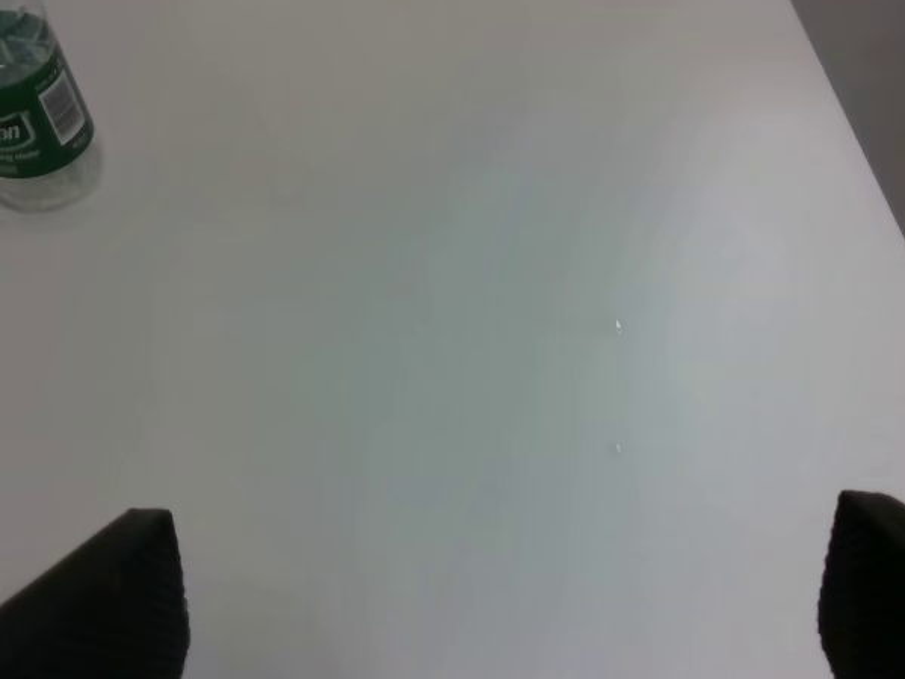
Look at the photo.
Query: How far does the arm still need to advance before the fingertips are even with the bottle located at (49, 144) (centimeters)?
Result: approximately 34.1cm
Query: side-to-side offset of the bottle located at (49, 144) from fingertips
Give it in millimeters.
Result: 206mm to the left
